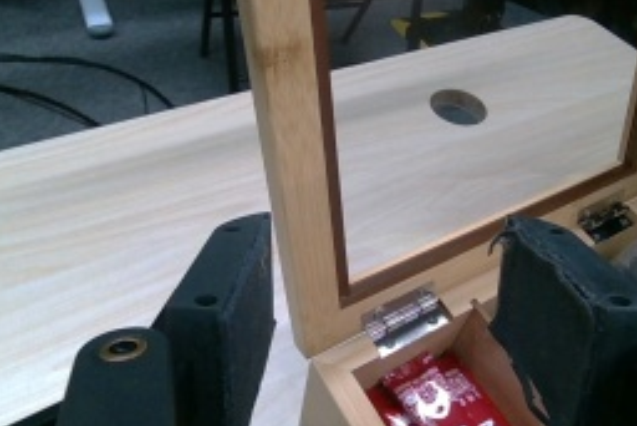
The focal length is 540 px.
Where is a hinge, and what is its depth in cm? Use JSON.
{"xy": [411, 315], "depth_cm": 23.6}
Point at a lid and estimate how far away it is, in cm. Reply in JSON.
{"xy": [381, 168], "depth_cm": 21.1}
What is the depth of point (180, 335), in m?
0.07
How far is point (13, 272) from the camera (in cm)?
31.0
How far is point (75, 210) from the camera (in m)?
0.34
